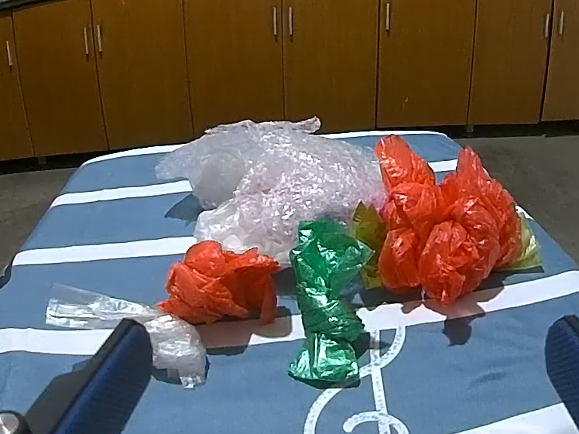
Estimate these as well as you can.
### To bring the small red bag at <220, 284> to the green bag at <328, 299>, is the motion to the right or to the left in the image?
right

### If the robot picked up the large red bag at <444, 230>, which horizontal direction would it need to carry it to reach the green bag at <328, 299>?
left

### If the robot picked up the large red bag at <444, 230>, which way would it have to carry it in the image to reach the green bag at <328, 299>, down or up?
down

